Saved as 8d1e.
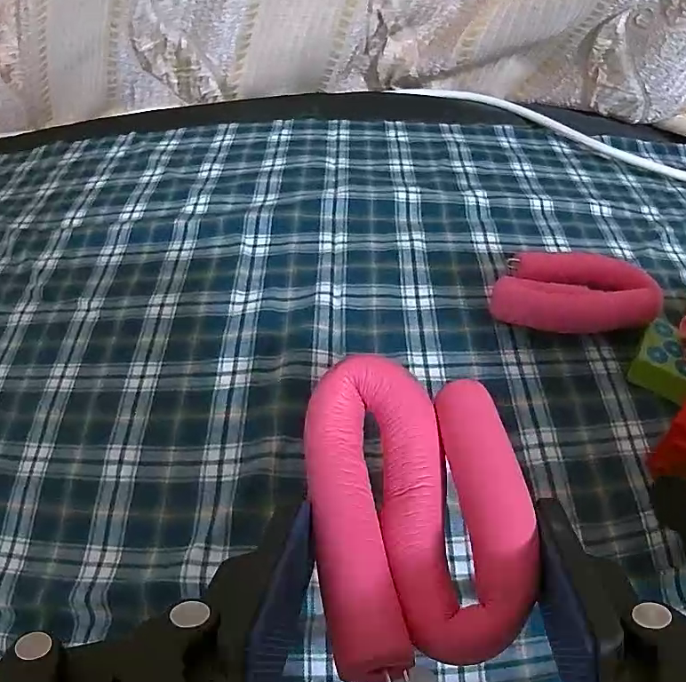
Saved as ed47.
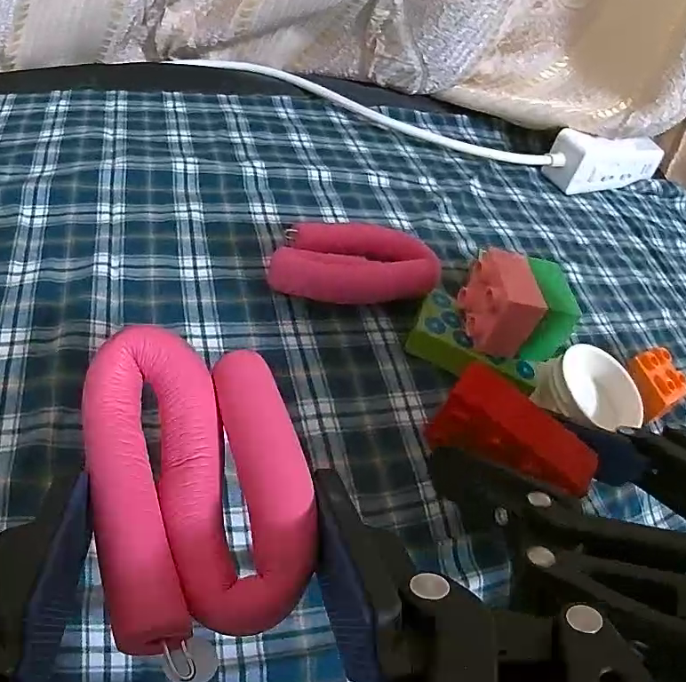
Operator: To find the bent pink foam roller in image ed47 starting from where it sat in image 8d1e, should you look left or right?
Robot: left
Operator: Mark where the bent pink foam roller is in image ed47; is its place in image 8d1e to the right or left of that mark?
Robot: right
